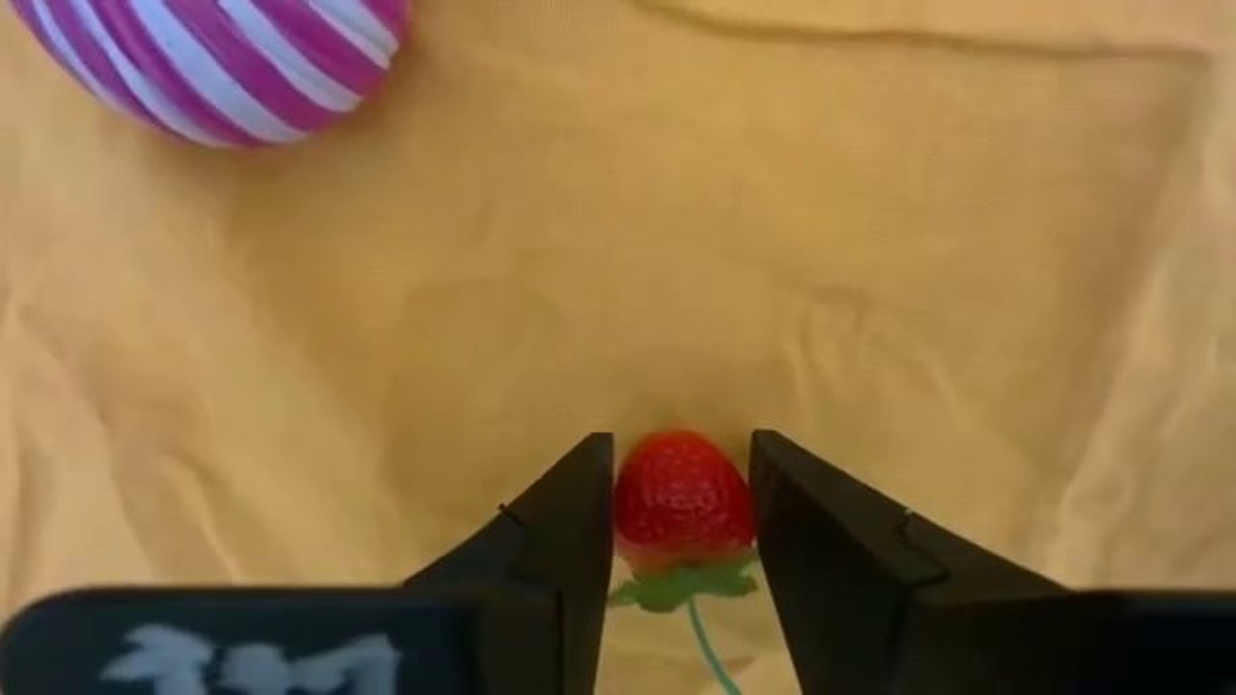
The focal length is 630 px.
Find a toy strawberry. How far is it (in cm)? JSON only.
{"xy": [680, 491], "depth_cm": 10.2}
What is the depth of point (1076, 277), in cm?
9.9
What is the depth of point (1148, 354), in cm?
10.0
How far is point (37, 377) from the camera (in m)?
0.116
